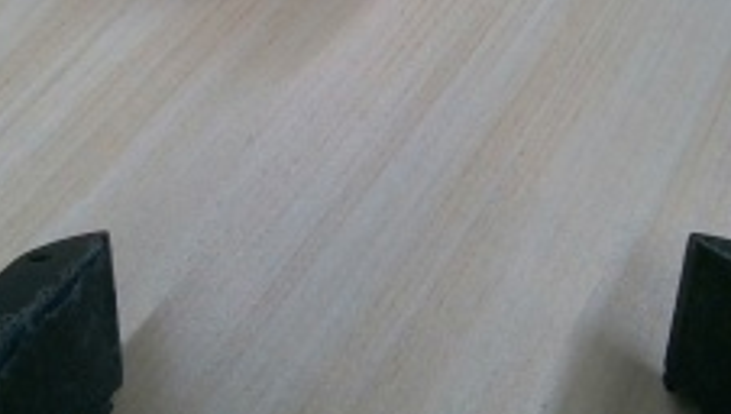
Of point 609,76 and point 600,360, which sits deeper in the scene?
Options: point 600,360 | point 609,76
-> point 609,76
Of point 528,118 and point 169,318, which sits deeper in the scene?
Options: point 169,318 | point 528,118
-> point 528,118
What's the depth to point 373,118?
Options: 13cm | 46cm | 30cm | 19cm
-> 13cm
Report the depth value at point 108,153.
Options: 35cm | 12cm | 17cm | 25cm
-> 12cm
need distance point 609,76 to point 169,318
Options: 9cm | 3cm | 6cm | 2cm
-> 9cm
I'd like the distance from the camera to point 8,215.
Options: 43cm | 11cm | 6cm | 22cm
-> 11cm
